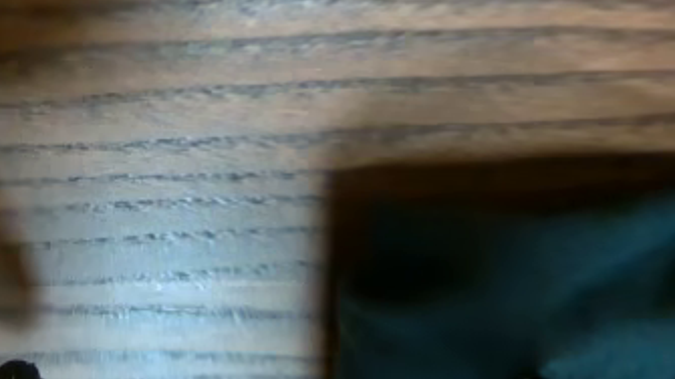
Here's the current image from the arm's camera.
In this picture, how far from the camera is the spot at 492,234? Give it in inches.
Around 4 in.
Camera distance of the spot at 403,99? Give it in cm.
It's about 10 cm away.
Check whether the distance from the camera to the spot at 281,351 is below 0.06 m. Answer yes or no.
No
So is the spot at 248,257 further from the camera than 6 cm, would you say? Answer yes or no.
Yes
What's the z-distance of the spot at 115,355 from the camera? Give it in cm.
11 cm.
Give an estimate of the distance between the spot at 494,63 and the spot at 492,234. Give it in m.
About 0.03 m.
